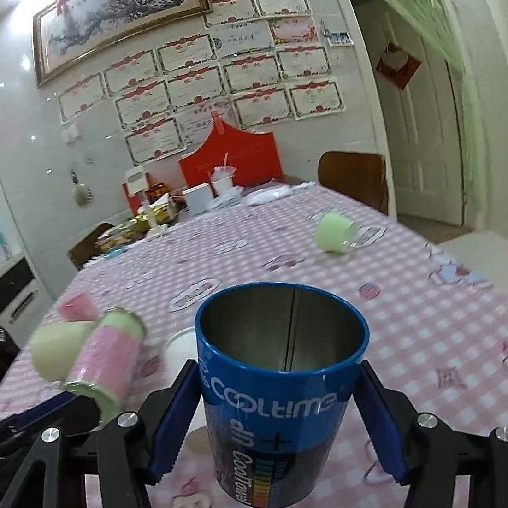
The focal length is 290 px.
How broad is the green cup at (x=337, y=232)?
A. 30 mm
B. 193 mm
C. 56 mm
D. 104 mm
C
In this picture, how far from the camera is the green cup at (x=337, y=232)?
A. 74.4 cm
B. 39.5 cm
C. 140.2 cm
B
